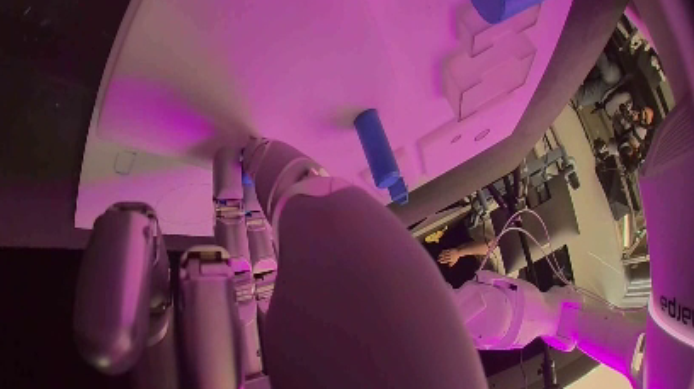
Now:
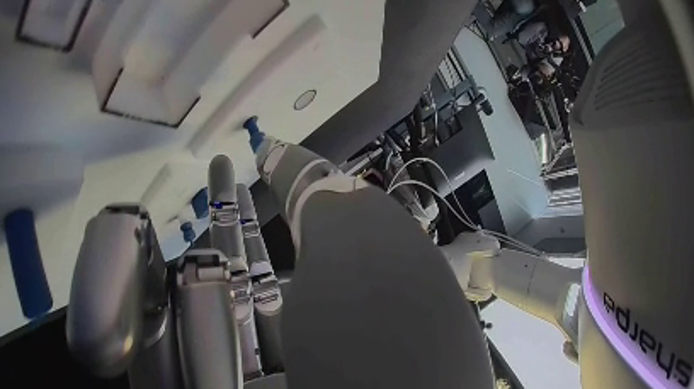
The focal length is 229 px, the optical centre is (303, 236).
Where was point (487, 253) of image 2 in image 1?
[574, 305]
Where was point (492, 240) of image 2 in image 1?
[579, 294]
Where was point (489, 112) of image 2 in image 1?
[575, 186]
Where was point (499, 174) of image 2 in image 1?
[579, 255]
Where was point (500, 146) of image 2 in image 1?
[585, 223]
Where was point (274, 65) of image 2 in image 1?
[487, 106]
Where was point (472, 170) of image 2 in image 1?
[558, 241]
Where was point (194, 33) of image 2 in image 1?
[494, 78]
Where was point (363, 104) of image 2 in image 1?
[493, 151]
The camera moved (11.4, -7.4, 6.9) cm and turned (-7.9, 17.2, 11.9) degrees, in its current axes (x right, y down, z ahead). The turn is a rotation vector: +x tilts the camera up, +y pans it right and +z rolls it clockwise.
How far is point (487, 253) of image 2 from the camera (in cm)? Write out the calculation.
In image 1: (574, 305)
Lens distortion: too large to triangulate
Depth by eye: about 38.5 cm
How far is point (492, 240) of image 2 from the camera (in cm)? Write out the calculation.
In image 1: (579, 294)
Lens distortion: too large to triangulate
Depth by eye: about 38.8 cm
